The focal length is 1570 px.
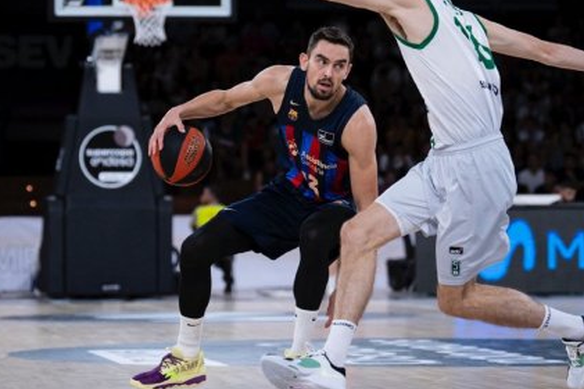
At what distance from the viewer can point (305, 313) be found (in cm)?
810

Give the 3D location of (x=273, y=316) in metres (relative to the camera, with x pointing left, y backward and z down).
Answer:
(0.18, -15.49, 1.19)

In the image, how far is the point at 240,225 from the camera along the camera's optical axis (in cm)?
811

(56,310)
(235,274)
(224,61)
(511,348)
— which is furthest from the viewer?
(224,61)

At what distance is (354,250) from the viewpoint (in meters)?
7.12

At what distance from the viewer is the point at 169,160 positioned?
834 centimetres

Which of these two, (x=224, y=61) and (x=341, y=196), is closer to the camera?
(x=341, y=196)

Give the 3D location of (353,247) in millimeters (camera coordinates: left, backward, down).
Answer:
(-276, -7126, 242)

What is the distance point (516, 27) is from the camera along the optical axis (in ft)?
93.3

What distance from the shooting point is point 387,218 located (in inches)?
282

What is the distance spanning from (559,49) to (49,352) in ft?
16.3

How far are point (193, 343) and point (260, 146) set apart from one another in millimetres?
16663

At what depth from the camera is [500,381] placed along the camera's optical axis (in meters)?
8.58

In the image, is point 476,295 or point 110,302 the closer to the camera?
point 476,295

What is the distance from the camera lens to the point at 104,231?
758 inches

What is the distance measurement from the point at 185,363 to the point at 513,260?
479 inches

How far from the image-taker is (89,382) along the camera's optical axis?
8679 millimetres

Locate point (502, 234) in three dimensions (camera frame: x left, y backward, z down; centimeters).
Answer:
(-98, -730, 18)

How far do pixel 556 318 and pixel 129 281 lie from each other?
1228cm

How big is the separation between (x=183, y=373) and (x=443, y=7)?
2298 mm

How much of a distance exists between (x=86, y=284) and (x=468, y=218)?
12.6 meters

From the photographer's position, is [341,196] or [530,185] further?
[530,185]

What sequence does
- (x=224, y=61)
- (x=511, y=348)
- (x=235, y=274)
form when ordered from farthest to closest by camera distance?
(x=224, y=61)
(x=235, y=274)
(x=511, y=348)
